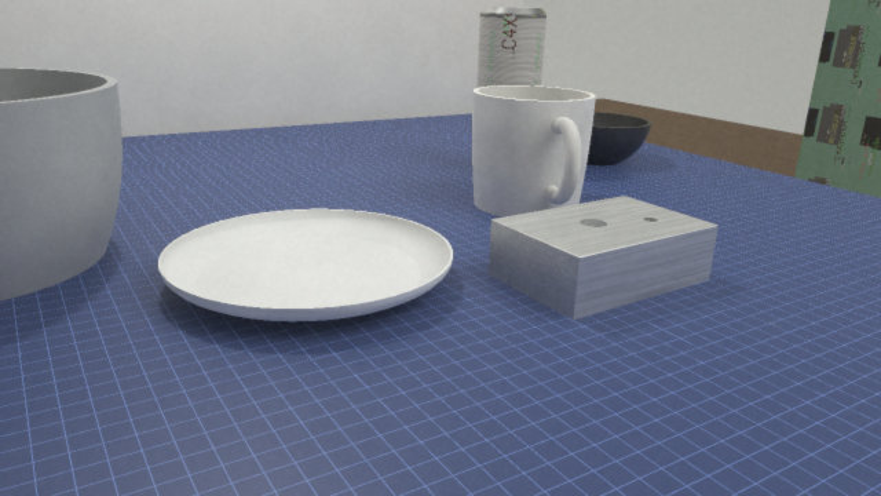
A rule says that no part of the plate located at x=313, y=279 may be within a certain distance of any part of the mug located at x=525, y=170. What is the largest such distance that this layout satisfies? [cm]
8.7
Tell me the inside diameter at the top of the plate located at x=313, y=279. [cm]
14.3
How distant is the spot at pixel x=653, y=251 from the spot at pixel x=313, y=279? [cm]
16.9
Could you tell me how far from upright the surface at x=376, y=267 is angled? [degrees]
90
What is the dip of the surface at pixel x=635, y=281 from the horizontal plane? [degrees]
90
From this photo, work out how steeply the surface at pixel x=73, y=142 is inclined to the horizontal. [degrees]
88
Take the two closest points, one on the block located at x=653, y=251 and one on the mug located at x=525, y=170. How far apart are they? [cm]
2.9
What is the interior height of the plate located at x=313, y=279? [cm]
1.2
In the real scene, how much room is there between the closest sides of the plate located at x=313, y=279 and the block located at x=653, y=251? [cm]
2.1
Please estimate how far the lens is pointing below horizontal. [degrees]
20
